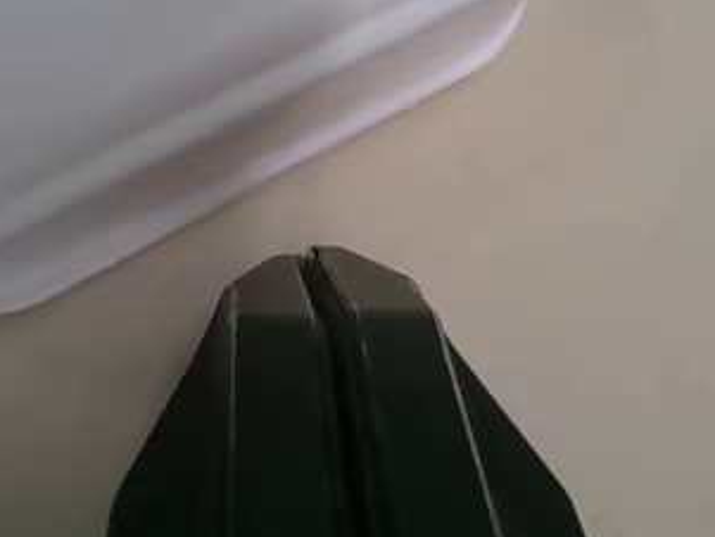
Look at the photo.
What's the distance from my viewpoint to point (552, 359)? 10.4 centimetres
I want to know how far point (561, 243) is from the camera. 10.8 centimetres
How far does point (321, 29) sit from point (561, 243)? 4.1 centimetres
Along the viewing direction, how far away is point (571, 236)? 10.8 centimetres
